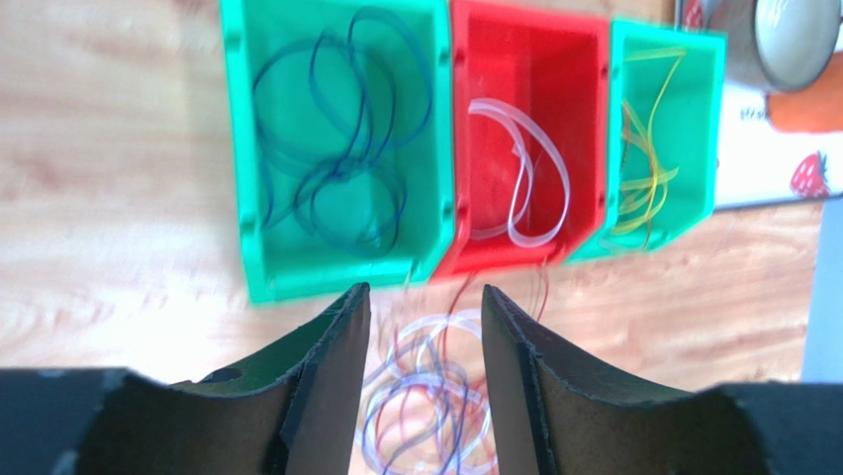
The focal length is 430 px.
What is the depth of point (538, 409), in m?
0.07
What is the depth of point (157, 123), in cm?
25.9
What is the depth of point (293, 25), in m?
0.27
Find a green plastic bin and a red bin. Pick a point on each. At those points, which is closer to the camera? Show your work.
Green plastic bin: pixel (297, 266), depth ~ 27.7 cm
Red bin: pixel (530, 54), depth ~ 32.7 cm
Depths: 27.7 < 32.7
Answer: green plastic bin
